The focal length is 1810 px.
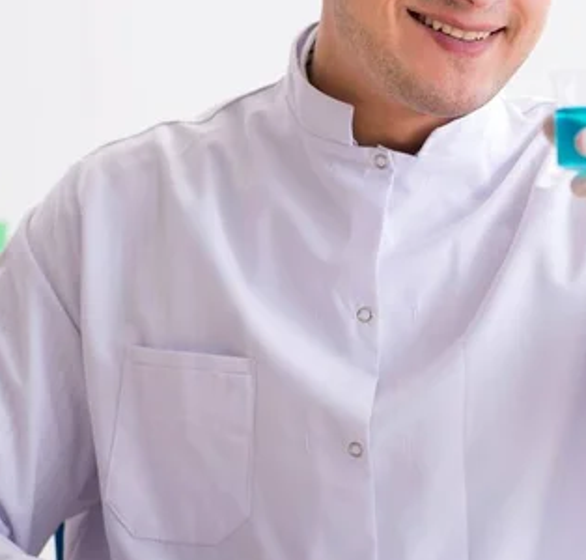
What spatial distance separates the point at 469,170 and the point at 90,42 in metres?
1.27

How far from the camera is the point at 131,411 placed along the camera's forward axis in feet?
6.18

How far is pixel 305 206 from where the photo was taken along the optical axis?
1.95 metres

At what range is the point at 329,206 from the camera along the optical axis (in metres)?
1.94

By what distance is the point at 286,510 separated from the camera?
183 cm

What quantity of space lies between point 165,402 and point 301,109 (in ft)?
1.16

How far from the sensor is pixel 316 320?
1884mm

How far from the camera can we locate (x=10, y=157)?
307cm

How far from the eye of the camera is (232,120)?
207 cm

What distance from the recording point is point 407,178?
193 cm

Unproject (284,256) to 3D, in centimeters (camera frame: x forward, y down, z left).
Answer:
(192, -2, 1)

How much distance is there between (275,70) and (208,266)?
1212mm

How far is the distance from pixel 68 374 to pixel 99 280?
10 cm

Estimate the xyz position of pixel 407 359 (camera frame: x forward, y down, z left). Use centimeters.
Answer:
(187, 8, -12)

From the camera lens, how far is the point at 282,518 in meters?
1.83

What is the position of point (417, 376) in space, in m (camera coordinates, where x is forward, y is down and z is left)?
(1.84, 0.10, -0.13)

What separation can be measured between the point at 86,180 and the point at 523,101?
1.73ft

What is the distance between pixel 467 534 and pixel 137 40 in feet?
4.85
